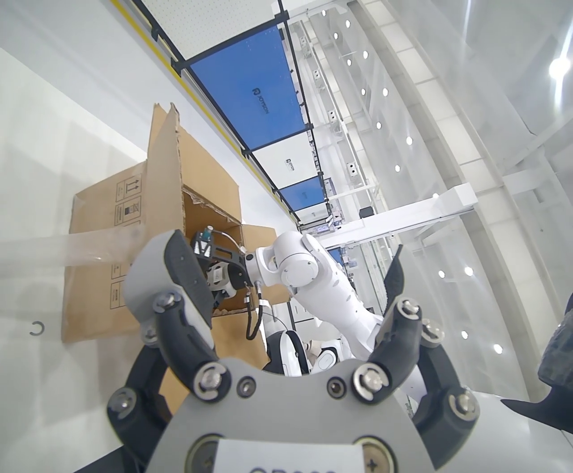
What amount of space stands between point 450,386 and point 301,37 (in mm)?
8126

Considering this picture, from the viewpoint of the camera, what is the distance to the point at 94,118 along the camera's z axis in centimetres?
40.9

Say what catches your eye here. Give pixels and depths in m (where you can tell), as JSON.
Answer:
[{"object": "tiny black C-shaped ring", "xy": [36, 327]}, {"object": "box", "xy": [107, 211], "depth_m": 0.302}]

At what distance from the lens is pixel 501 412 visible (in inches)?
12.03

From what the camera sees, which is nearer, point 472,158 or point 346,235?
point 472,158

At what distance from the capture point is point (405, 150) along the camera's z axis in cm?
534.0

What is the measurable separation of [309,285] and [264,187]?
380.4 centimetres

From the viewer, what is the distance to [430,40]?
13.739ft

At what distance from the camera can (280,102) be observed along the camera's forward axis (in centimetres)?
267.0

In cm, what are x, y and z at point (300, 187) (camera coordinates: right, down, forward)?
(17.1, -105.3, 454.4)

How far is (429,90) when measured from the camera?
174.31 inches

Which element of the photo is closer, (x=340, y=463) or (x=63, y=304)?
(x=340, y=463)

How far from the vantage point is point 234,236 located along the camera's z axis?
1.837ft

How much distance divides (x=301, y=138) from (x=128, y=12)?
2.361 metres

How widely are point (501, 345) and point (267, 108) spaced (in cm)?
640.1

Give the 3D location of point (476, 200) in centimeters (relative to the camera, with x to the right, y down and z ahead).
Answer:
(348.9, -68.8, 391.7)

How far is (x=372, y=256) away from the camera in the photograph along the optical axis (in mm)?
6730

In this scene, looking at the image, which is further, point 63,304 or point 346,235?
point 346,235
